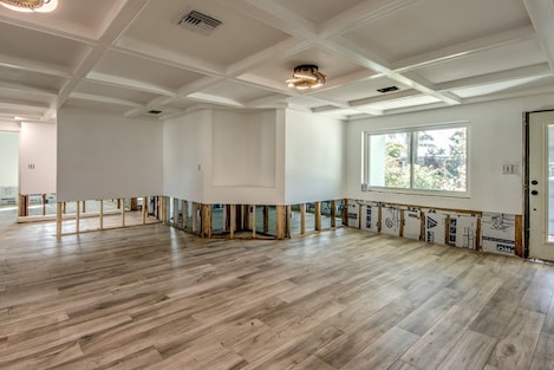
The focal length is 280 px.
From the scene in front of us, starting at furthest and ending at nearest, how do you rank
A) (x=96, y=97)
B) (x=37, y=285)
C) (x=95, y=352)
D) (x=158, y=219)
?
1. (x=158, y=219)
2. (x=96, y=97)
3. (x=37, y=285)
4. (x=95, y=352)

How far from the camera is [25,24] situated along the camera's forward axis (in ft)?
7.03

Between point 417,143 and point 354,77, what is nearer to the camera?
point 354,77

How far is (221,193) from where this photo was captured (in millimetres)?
5817

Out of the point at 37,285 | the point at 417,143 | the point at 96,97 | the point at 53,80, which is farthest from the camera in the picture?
the point at 417,143

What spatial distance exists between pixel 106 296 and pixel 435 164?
601 cm

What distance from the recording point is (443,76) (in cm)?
405

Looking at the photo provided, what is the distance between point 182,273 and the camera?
12.5ft

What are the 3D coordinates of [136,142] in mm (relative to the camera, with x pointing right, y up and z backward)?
(-3420, 1034, -6556)

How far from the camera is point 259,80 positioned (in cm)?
397

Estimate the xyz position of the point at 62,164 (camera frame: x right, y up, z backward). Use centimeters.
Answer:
(-447, 42, -552)

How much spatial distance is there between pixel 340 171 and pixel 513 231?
3249 mm

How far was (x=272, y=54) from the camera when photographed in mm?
2877

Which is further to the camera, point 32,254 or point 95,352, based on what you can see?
point 32,254

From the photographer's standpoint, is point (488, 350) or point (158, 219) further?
point (158, 219)

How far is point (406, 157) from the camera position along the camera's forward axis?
6.29 meters

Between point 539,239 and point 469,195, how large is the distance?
1.10 meters

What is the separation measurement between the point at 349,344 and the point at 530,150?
4649 mm

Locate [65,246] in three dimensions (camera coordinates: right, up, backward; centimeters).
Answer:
(-383, -110, -489)

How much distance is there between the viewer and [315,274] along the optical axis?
12.9 feet

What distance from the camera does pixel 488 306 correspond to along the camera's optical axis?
327cm

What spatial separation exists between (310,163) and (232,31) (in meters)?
4.01

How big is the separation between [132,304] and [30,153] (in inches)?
274
